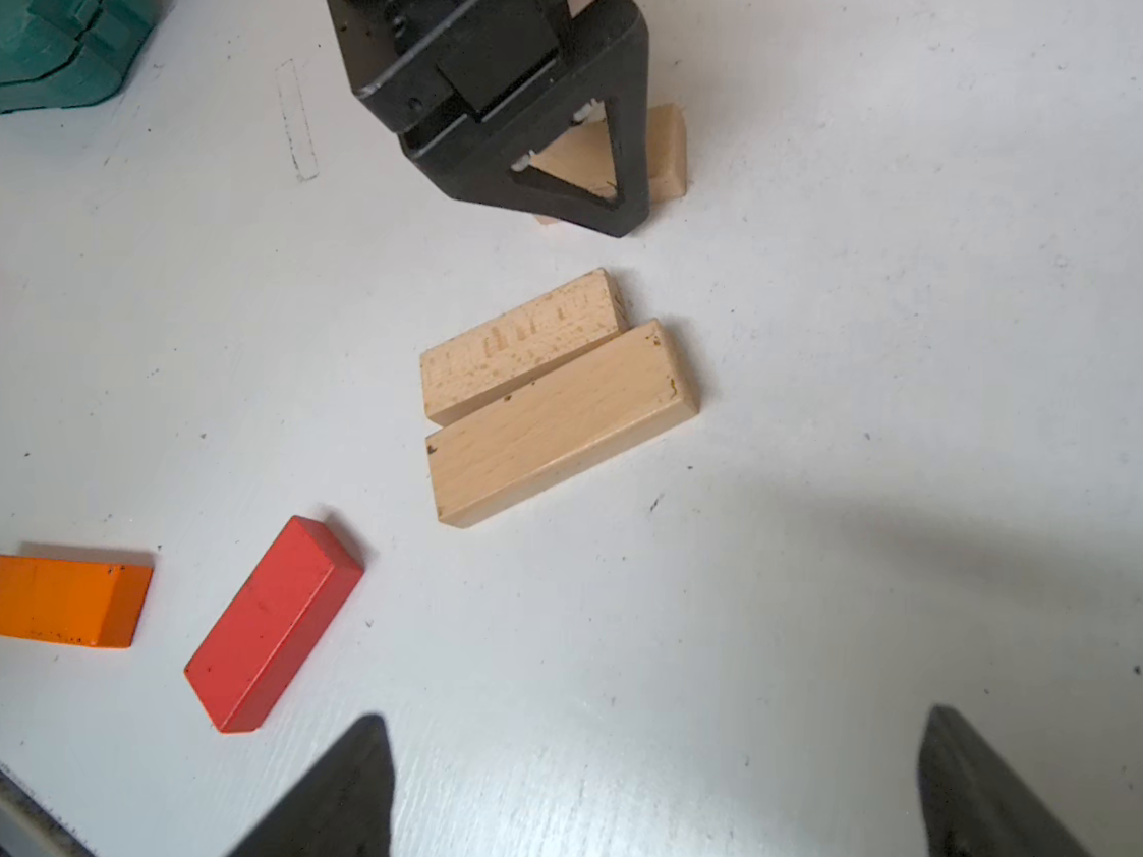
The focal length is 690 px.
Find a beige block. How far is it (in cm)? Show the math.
Position in the image: (618, 393)
Endpoints: (433, 488), (682, 363)
Size in the image = √((682 − 433)² + (488 − 363)²) = 279 px
True size ≈ 9.2 cm
Distance from the camera = focal length × true size ÷ size in the image = 690 × 9.2 ÷ 279 = 22.8 cm
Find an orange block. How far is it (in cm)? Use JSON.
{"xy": [48, 601], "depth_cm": 27.8}
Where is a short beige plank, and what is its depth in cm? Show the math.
Position in the image: (544, 334)
Endpoints: (423, 395), (619, 297)
Size in the image = √((619 − 423)² + (395 − 297)²) = 219 px
True size ≈ 7.8 cm
Distance from the camera = focal length × true size ÷ size in the image = 690 × 7.8 ÷ 219 = 24.6 cm
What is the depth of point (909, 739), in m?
0.170
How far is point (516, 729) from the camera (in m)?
0.205
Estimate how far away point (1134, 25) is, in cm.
21.6
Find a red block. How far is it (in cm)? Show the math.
Position in the image: (286, 605)
Endpoints: (233, 600), (308, 652)
Size in the image = √((308 − 233)² + (652 − 600)²) = 91 px
True size ≈ 3.3 cm
Distance from the camera = focal length × true size ÷ size in the image = 690 × 3.3 ÷ 91 = 25.0 cm
